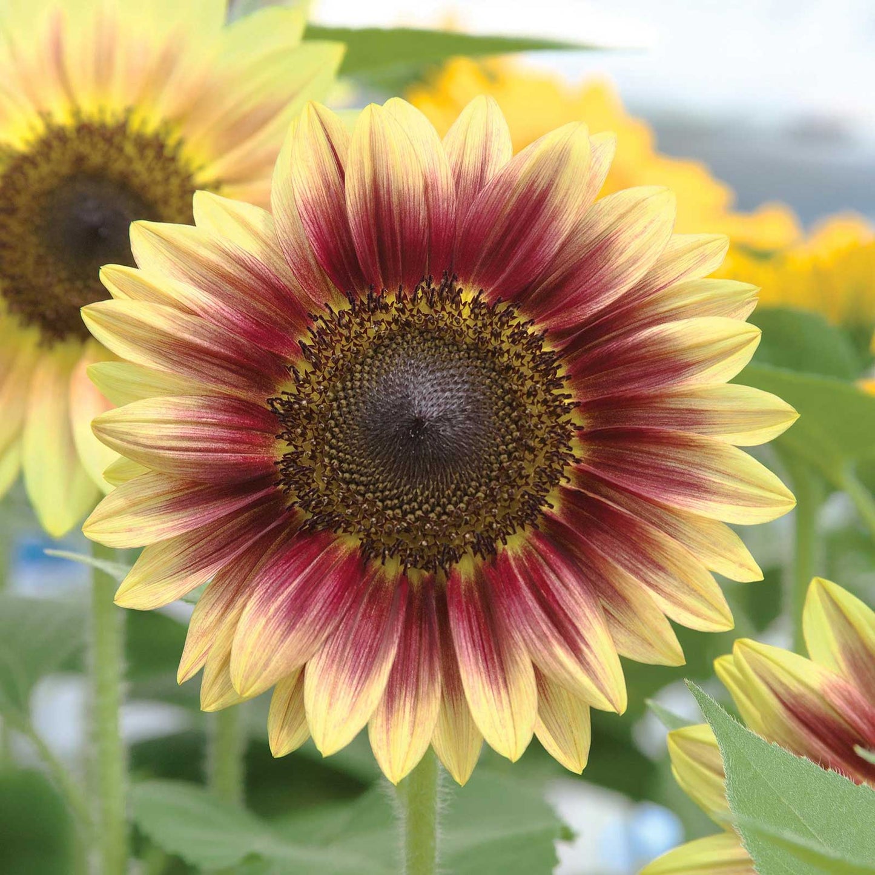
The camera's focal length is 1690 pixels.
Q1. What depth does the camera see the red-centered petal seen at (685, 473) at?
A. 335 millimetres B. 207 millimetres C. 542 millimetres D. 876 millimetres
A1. A

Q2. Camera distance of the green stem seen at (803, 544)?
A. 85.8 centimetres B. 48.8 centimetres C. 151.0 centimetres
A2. B

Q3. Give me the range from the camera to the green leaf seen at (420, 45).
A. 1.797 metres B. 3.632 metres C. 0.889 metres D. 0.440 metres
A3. D

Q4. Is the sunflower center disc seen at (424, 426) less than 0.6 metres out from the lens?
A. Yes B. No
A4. A

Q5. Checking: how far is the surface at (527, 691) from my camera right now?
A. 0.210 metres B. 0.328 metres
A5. B

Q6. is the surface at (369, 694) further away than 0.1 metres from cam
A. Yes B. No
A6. A

